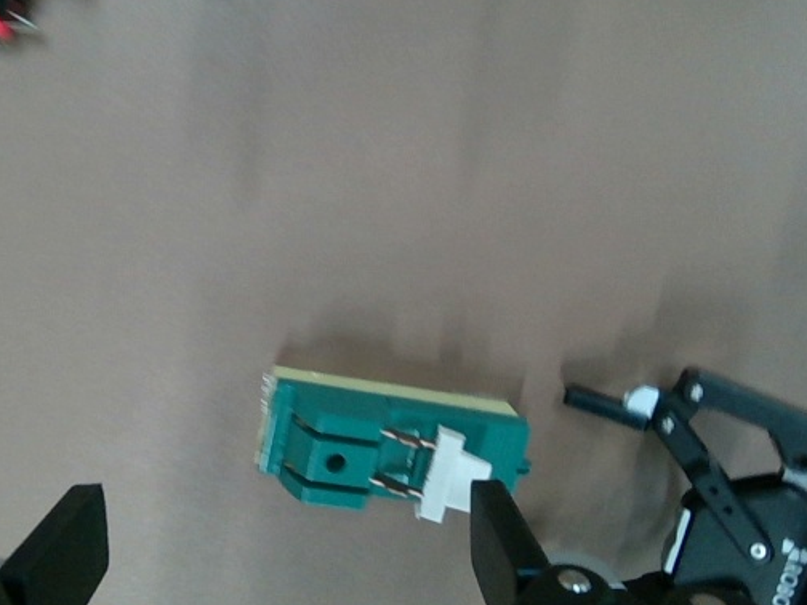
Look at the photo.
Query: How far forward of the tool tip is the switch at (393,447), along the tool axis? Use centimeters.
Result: 10.3
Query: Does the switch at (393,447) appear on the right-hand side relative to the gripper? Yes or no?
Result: yes
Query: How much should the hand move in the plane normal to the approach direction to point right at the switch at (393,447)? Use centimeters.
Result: right: 3.9; down: 3.1
